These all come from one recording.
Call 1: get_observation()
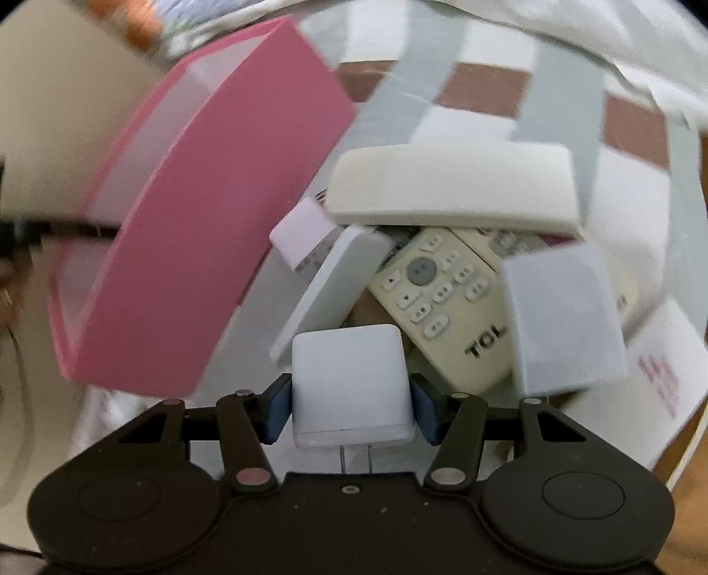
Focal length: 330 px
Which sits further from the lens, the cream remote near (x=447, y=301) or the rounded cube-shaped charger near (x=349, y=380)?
The cream remote.
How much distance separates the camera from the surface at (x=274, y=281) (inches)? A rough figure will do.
9 inches.
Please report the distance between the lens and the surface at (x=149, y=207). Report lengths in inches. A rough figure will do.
6 inches.
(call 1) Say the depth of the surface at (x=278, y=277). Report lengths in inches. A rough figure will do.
9 inches.
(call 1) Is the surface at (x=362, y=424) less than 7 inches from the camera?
Yes.
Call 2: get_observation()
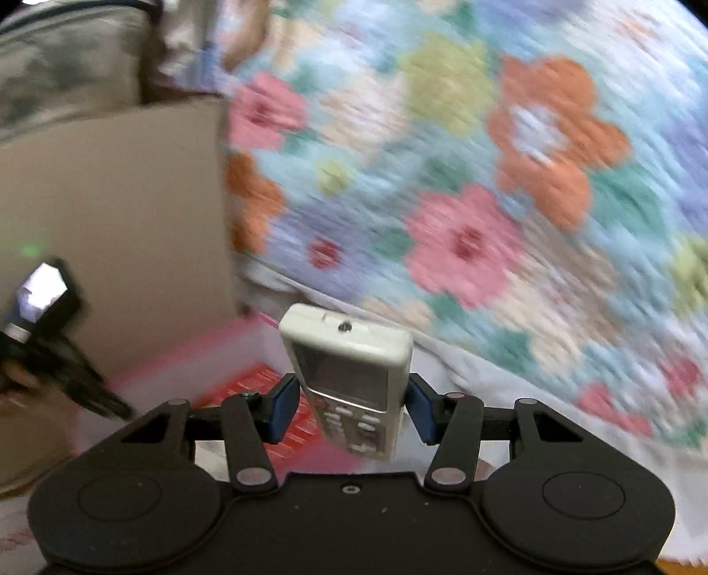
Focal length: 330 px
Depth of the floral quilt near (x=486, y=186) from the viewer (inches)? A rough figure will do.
14 inches.
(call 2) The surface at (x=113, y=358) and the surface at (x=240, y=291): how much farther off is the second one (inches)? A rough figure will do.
7 inches.
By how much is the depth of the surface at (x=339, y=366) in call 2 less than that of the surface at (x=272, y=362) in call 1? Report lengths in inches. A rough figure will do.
4 inches.
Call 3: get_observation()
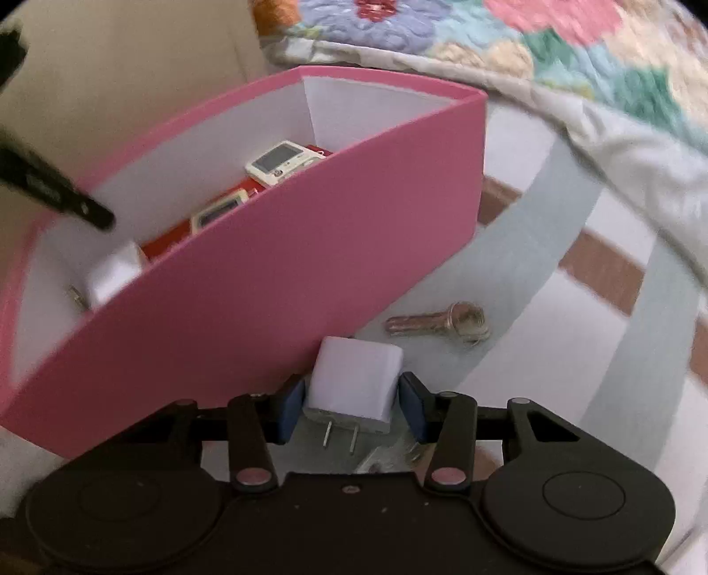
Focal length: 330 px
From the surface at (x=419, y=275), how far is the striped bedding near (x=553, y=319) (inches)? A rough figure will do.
4 inches.
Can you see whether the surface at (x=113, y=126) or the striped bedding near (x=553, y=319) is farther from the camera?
The surface at (x=113, y=126).
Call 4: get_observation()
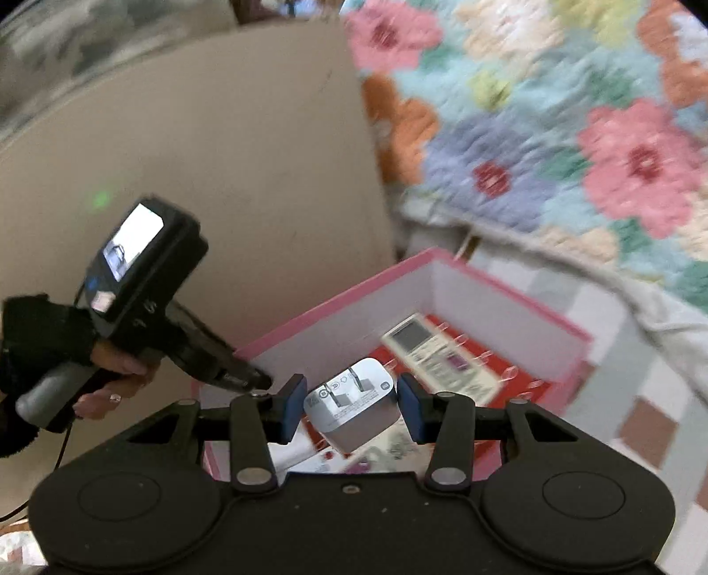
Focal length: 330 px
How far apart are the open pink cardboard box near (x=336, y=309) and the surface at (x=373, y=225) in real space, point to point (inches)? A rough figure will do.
6 inches.
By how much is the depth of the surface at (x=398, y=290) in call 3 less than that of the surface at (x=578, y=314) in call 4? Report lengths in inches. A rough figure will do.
5 inches.
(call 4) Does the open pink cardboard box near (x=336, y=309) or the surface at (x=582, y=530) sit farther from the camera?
The open pink cardboard box near (x=336, y=309).
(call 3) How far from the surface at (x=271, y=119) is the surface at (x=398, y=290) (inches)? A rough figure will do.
8 inches.
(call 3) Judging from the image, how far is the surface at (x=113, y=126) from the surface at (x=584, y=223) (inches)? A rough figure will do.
18 inches.
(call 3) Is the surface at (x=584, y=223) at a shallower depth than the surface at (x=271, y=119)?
Yes.
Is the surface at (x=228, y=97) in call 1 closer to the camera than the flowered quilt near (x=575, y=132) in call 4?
Yes.
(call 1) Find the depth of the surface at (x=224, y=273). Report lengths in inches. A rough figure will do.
8 inches.
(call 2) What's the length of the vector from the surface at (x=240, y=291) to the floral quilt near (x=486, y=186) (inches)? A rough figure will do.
16 inches.
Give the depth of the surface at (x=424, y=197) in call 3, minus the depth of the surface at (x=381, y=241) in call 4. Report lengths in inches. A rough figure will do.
-11 inches.
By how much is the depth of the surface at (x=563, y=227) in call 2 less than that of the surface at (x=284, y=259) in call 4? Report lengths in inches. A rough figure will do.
4 inches.
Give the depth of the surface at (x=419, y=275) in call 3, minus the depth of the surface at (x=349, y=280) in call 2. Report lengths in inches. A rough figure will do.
-10 inches.
